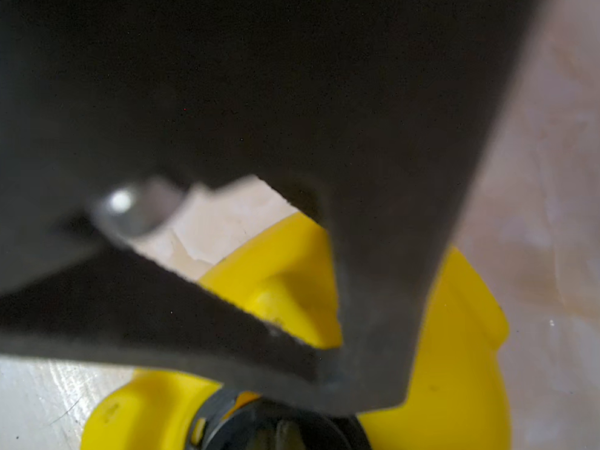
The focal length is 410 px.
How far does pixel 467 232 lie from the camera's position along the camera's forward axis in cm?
20.3

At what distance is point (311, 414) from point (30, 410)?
163 mm

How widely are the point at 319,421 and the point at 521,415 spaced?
14.9cm

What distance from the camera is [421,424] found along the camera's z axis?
0.092 metres

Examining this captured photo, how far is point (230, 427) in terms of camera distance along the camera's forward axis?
3.64 inches

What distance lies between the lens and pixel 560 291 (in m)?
0.203

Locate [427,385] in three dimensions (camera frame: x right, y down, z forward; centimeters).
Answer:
(2.7, 3.2, 9.1)

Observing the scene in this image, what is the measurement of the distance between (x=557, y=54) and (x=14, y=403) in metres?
0.310

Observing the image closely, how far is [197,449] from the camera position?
0.310 feet

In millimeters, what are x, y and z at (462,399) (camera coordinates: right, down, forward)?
(35, 36, 92)

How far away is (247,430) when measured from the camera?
0.305 ft

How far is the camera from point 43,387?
0.185 meters

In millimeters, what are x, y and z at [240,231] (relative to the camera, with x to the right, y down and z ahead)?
(-30, 2, 197)

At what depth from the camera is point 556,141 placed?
210 mm

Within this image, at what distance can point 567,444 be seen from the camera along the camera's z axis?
7.71 inches

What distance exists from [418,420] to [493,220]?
13.8 centimetres
